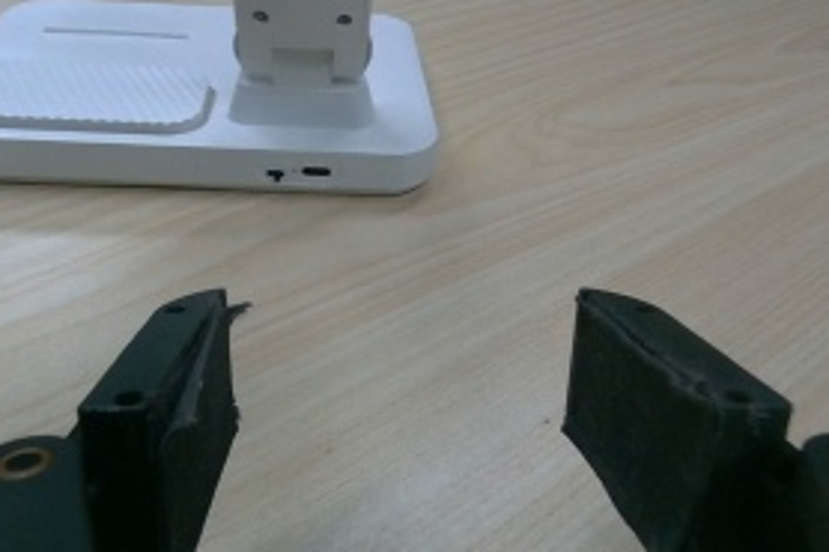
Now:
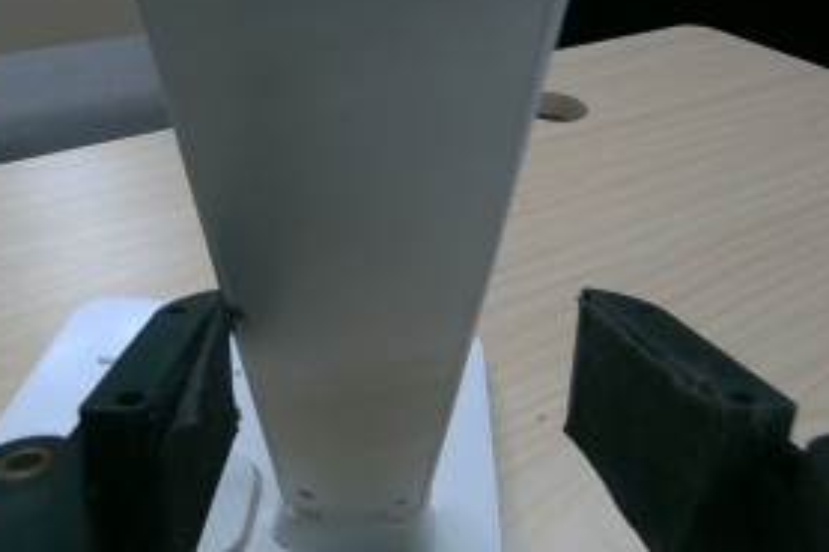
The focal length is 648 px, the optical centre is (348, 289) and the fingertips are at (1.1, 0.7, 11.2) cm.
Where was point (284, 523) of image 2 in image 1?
[239, 96]
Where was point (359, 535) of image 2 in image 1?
[308, 99]
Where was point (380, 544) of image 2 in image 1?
[327, 111]
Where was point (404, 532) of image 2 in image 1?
[348, 96]
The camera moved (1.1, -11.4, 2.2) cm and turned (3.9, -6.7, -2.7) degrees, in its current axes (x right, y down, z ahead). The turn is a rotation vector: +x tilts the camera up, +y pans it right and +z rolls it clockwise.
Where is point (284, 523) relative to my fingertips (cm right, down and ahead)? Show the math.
In image 1: (239, 96)
Lens distortion: small
Without the rotation = (239, 96) rotated by (-3.9, 6.7, 2.7) degrees = (325, 142)
Shift in y = 142 - 523 = -381 px
Pixels from centre = 142 - 289 = -147 px
Depth = (focal length × move down - pixels from centre × move ahead) / shift = (648 × (-11.4) - (-147) × 2.2) / (-381) = (-7387.2 - (-323.4)) / (-381) = -7063.8 / (-381) = 18.5 cm
Right of the camera = (x - centre x) × depth / focal length = (284 - 348) × 18.5 / 648 = -1.8 cm
Down from the camera = (y - centre y) × depth / focal length = (523 - 289) × 18.5 / 648 = 6.7 cm
Offset = (right, down, depth) - fingertips = (-1.8, 6.7, 18.5) - (1.1, 0.7, 11.2) = (-2.9, 6.0, 7.3) cm
If I closed now, would that point be between the fingertips? no
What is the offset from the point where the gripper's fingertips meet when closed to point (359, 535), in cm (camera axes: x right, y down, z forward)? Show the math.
In image 1: (308, 99)
Lens distortion: small
Without the rotation = (308, 99) rotated by (-3.9, 6.7, 2.7) degrees = (392, 146)
Shift in y = 146 - 535 = -389 px
Pixels from centre = 146 - 289 = -143 px
Depth = (focal length × move down - pixels from centre × move ahead) / shift = (648 × (-11.4) - (-143) × 2.2) / (-389) = (-7387.2 - (-314.6)) / (-389) = -7072.6 / (-389) = 18.2 cm
Right of the camera = (x - centre x) × depth / focal length = (359 - 348) × 18.2 / 648 = 0.3 cm
Down from the camera = (y - centre y) × depth / focal length = (535 - 289) × 18.2 / 648 = 6.9 cm
Offset = (right, down, depth) - fingertips = (0.3, 6.9, 18.2) - (1.1, 0.7, 11.2) = (-0.8, 6.2, 7.0) cm
If I closed now, would that point be between the fingertips? no
